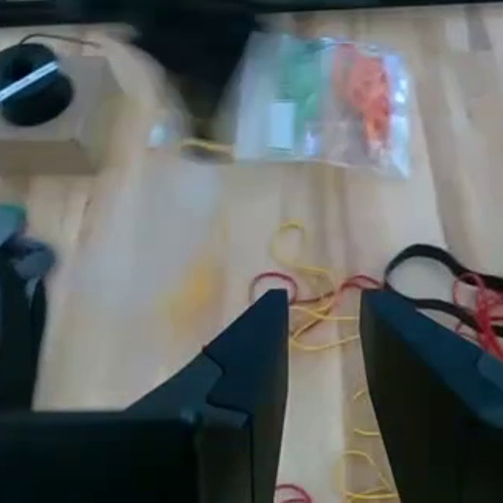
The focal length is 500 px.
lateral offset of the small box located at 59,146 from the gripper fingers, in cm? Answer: From here, 20.4 cm to the left.
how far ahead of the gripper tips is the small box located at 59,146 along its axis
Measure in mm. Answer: 332 mm in the pointing direction.
